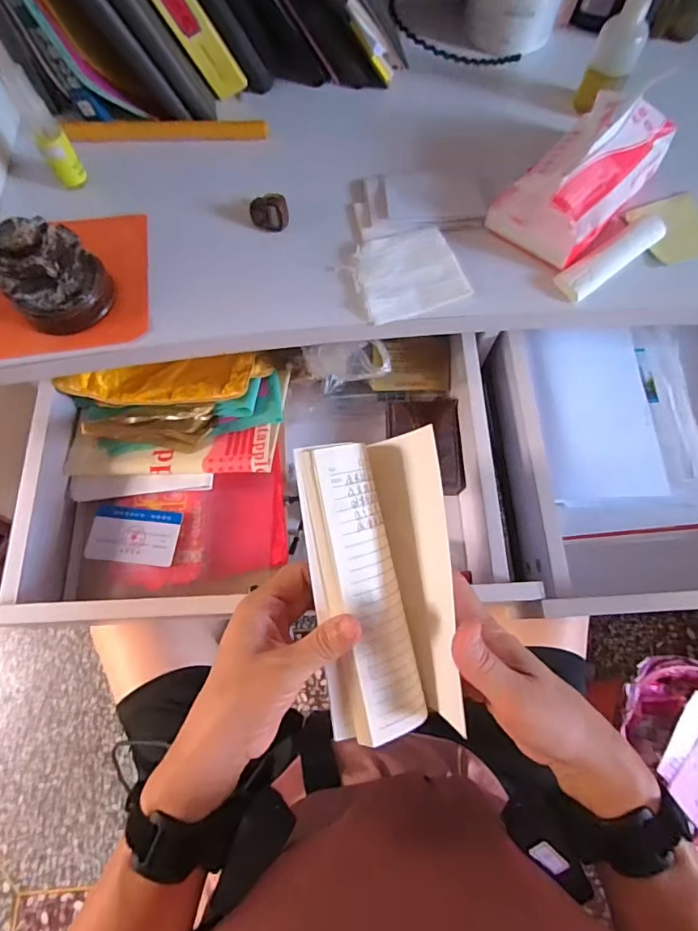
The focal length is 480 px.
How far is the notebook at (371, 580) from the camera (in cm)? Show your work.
Endpoints: (359, 444), (400, 737)
Real span ≈ 20.7 cm
Apparent span = √((400 − 359)² + (737 − 444)²) = 296 px
Distance = focal length × real span / apparent span = 480 × 20.7 / 296 = 33.6 cm
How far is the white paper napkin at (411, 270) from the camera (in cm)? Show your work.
Endpoints: (354, 289), (458, 261)
Real span ≈ 10.0 cm
Apparent span = √((458 − 354)² + (289 − 261)²) = 108 px
Distance = focal length × real span / apparent span = 480 × 10.0 / 108 = 44.4 cm
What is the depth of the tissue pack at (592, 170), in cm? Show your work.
Endpoints: (655, 108), (518, 247)
Real span ≈ 18.1 cm
Apparent span = √((655 − 518)² + (247 − 108)²) = 195 px
Distance = focal length × real span / apparent span = 480 × 18.1 / 195 = 44.6 cm
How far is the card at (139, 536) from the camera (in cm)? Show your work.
Endpoints: (89, 531), (178, 541)
Real span ≈ 8.7 cm
Apparent span = √((178 − 89)² + (541 − 531)²) = 90 px
Distance = focal length × real span / apparent span = 480 × 8.7 / 90 = 46.4 cm
